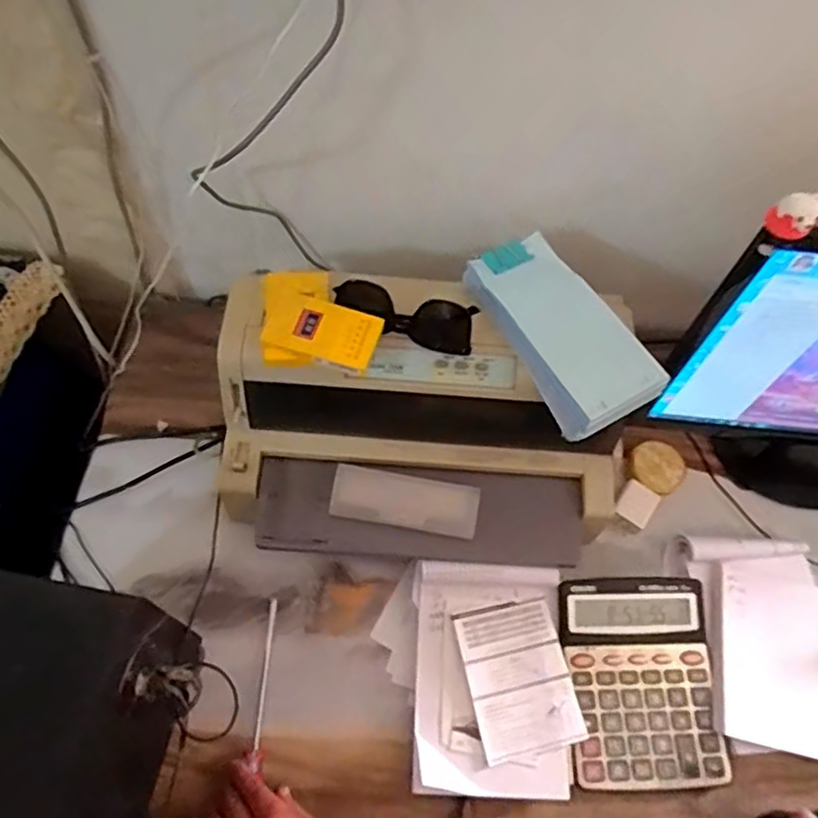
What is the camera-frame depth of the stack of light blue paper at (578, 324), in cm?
61.5
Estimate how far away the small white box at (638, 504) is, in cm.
74.0
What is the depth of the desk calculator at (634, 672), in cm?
63.9
